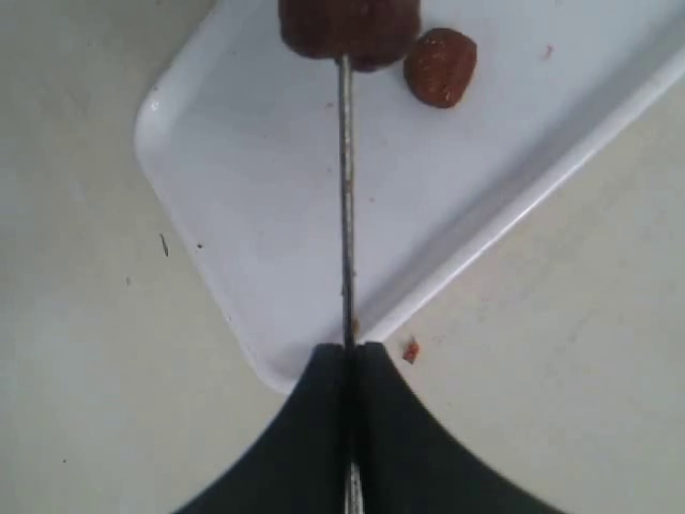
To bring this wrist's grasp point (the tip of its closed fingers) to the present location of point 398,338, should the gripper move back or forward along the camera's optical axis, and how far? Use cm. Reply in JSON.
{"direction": "forward", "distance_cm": 9.0}

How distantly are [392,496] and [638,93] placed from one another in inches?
6.47

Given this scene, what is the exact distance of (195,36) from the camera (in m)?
0.283

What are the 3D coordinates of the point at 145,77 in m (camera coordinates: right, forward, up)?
(-0.117, 0.317, 0.094)

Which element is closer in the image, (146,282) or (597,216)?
(597,216)

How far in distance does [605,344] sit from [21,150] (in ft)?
1.251

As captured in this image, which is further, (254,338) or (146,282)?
(146,282)

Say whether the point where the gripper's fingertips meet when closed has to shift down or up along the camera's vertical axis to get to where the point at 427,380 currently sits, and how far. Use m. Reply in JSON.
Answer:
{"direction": "down", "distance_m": 0.022}

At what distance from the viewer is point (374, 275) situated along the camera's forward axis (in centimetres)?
21.9

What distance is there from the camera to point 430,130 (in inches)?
8.50

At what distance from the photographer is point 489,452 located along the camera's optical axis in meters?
0.187

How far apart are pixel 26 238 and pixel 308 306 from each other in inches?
9.13

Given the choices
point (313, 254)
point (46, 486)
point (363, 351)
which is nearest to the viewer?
point (363, 351)

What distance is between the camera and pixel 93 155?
33.0cm

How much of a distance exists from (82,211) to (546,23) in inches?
10.84

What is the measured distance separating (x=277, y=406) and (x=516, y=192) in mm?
135

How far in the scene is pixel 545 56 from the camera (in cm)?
19.8

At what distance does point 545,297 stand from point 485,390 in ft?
0.130

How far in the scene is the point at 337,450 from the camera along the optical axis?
0.263ft

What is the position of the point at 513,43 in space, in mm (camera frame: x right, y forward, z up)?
(67, 205, 74)

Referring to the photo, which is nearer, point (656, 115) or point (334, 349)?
point (334, 349)

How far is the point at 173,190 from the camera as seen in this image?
0.285 m

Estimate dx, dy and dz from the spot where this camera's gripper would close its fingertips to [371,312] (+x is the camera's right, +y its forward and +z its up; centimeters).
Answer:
(1.1, 9.4, 0.3)

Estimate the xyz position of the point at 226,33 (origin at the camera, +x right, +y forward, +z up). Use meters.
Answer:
(-0.060, 0.280, 0.106)

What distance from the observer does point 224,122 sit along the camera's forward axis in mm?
275

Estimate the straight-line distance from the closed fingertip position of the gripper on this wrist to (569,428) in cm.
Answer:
9.8

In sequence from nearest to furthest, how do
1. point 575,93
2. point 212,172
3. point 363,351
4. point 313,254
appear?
point 363,351
point 575,93
point 313,254
point 212,172
